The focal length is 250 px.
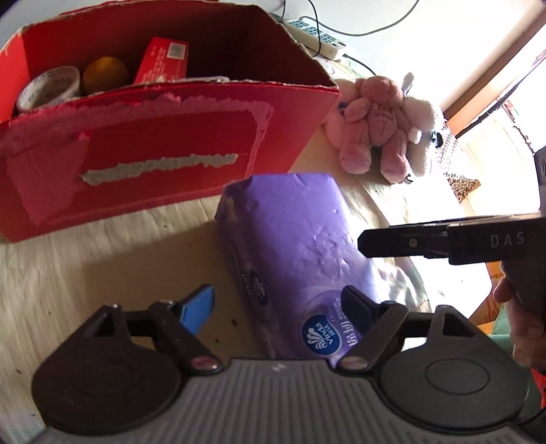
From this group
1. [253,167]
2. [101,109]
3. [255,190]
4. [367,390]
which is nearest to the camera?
[367,390]

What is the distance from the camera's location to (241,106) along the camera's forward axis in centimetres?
14.2

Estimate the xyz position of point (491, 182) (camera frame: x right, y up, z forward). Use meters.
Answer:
(2.068, 0.434, 1.818)

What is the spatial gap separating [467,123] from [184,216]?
1684mm

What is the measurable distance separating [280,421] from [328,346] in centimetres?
10.6

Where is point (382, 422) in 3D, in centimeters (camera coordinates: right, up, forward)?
(2.1, -4.0, 3.7)

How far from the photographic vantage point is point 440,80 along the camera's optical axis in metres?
0.88

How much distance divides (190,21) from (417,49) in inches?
36.09

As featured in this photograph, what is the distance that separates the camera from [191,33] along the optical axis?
0.22m

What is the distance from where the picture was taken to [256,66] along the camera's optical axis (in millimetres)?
248

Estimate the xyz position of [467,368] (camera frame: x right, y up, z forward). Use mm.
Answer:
(50, -38, 46)

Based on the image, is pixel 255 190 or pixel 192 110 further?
pixel 255 190

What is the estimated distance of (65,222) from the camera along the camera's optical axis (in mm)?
154

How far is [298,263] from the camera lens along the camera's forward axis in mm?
157

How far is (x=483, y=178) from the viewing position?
1894mm

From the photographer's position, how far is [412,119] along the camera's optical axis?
29.5 cm

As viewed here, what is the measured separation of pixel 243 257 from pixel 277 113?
0.332 ft

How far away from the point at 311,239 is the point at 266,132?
0.08m

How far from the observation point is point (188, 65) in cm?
25.8

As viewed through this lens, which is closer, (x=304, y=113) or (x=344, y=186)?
(x=304, y=113)

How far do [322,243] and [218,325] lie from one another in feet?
0.34

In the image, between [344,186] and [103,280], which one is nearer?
[103,280]

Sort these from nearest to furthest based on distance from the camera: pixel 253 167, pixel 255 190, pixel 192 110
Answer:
pixel 192 110, pixel 255 190, pixel 253 167
